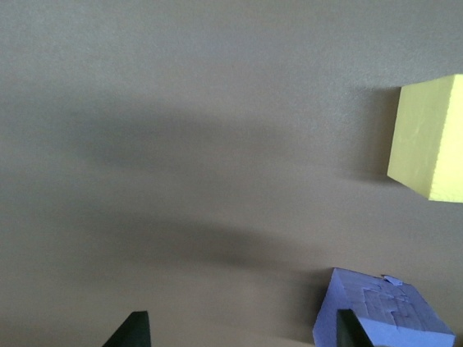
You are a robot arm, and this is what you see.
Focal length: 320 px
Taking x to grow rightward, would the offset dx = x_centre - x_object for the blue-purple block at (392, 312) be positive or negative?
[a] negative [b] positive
[a]
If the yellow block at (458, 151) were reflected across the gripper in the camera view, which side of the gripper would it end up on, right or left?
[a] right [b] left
[b]
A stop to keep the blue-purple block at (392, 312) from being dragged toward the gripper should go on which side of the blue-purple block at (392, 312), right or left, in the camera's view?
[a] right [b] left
[b]
